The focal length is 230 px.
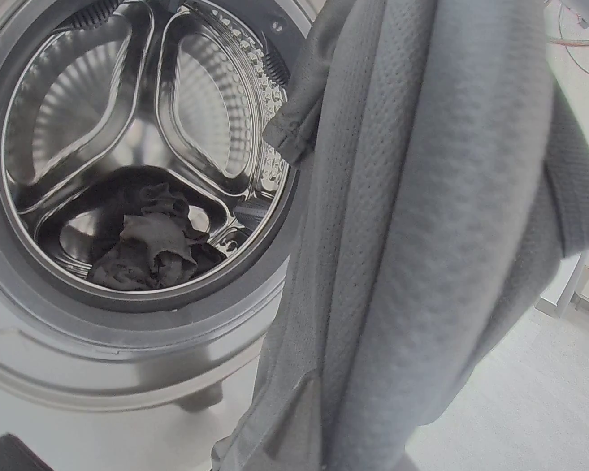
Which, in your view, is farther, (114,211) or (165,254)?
(114,211)

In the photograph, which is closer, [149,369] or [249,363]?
[149,369]

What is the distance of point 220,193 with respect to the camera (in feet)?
1.615

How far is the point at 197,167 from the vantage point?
1.417 feet

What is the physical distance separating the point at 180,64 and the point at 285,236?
1.179ft

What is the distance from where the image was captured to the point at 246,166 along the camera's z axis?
20.23 inches

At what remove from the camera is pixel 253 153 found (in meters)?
0.500

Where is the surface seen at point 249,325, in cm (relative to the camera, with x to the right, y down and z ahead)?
(-5.1, 10.0, 24.8)

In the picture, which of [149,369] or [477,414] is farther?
[477,414]

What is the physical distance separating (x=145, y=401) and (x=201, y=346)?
0.083 metres

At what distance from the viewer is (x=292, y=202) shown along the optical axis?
288mm

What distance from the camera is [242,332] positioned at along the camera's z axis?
24.3cm

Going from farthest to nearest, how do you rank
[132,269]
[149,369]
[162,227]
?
[162,227], [132,269], [149,369]

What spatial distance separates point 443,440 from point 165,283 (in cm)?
63.4

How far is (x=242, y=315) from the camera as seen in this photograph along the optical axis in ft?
0.780

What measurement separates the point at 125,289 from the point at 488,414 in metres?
0.833

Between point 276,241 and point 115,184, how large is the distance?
296 mm

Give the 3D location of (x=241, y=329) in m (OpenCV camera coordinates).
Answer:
(-0.060, 0.102, 0.241)

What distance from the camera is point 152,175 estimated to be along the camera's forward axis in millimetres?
372

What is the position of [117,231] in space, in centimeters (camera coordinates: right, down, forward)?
(-29.4, -1.0, 34.0)

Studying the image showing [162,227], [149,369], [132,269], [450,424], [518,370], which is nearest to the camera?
[149,369]

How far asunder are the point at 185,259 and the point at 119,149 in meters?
0.220

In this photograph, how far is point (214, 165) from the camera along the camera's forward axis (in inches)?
18.21
